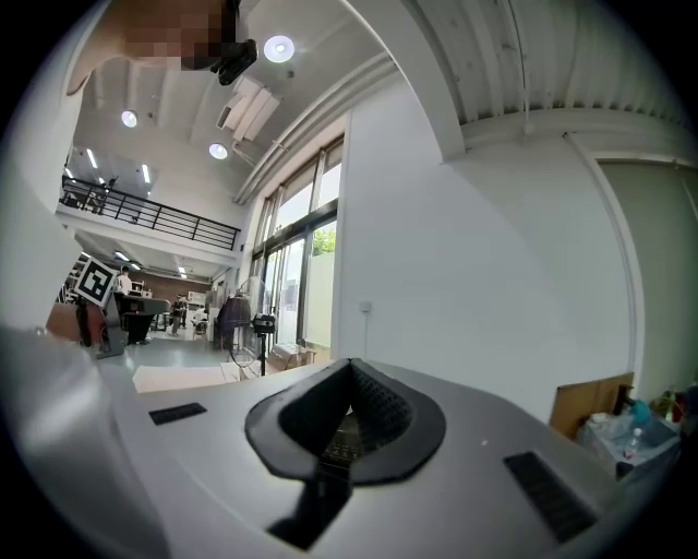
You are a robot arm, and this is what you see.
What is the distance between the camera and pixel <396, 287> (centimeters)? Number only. 122.9
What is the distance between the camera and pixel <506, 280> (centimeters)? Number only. 77.5
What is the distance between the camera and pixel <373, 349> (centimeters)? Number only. 124.7
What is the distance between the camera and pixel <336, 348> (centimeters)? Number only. 146.9
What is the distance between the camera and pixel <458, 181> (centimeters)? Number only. 103.3
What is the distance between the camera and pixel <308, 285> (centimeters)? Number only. 247.0
